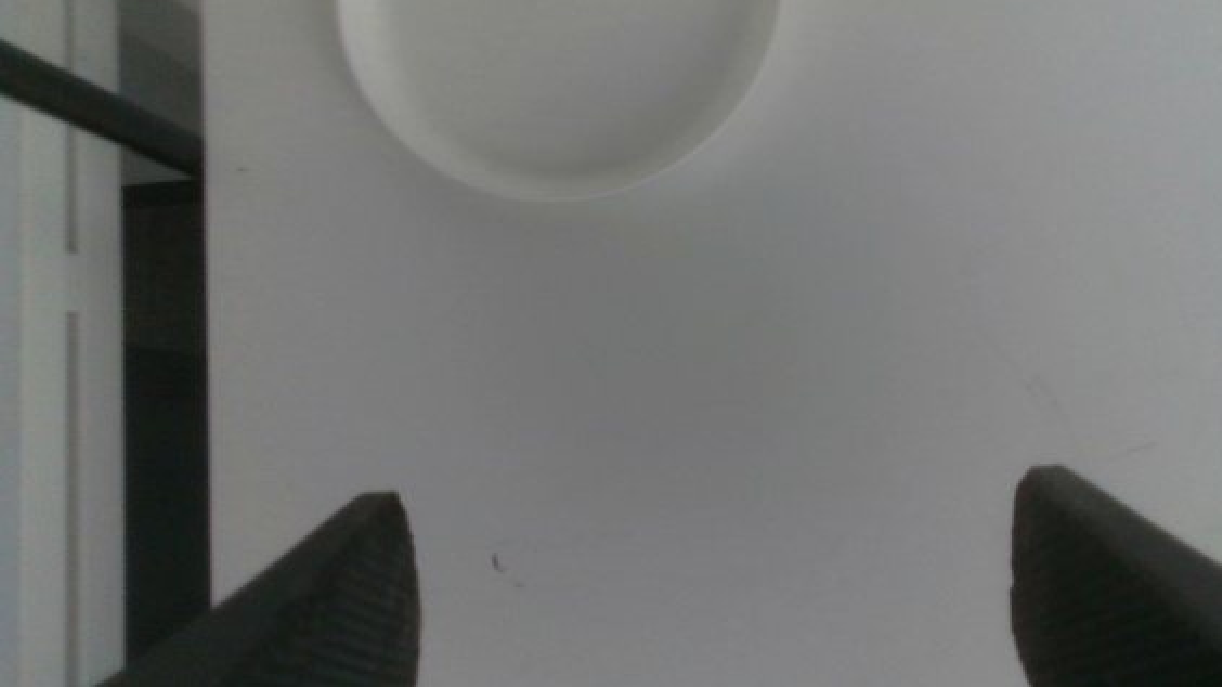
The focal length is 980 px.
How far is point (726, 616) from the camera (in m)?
0.370
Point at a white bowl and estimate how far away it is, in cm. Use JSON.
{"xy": [560, 42], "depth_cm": 41.6}
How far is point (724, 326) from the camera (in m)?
0.388
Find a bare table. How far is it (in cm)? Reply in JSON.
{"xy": [869, 345], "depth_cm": 37.8}
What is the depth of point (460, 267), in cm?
40.7
